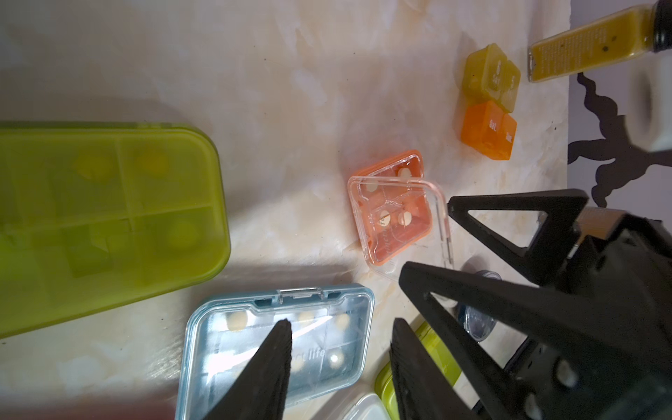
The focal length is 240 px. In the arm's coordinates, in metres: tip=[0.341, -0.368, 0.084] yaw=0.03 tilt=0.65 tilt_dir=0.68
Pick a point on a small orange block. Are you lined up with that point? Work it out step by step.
Small orange block: at (488, 128)
Going straight down, the gripper lands at: (289, 286)
Gap right in the image ≈ 0.199 m
Gap up in the image ≈ 0.105 m
Image right, in the arm's axes = (cos(yaw), sin(yaw)) = (cos(0.03), sin(0.03)) = (1.000, 0.030)
Image up, in the arm's axes = (-sin(yaw), cos(yaw)) = (-0.030, 1.000)
Move = gap right × image right + gap up × image up = 0.199 × (1.000, 0.030) + 0.105 × (-0.030, 1.000) = (0.196, 0.111) m
New position = tip + move = (0.341, -0.368) + (0.196, 0.111) = (0.537, -0.257) m
Length of the move = √(0.196² + 0.111²) = 0.225 m
Lined up (within 0.02 m)? 0.225 ≥ 0.02, so no
